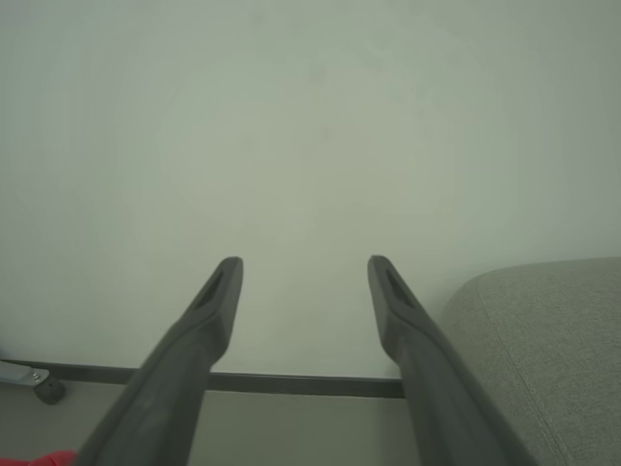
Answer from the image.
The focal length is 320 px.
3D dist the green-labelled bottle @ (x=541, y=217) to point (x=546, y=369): Can't see any green-labelled bottle
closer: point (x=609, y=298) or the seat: The seat
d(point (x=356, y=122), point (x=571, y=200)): 0.30 meters
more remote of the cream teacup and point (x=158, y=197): Not in this picture
